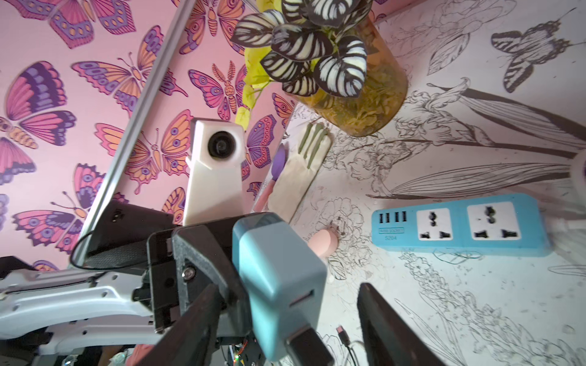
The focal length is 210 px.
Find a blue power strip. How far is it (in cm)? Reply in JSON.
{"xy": [459, 225], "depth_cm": 21.7}
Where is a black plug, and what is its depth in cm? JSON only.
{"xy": [305, 343], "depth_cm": 8.6}
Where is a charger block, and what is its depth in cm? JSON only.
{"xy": [279, 278], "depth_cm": 7.9}
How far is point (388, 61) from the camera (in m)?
0.330
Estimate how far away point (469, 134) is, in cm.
26.4
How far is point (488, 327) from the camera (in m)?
0.199
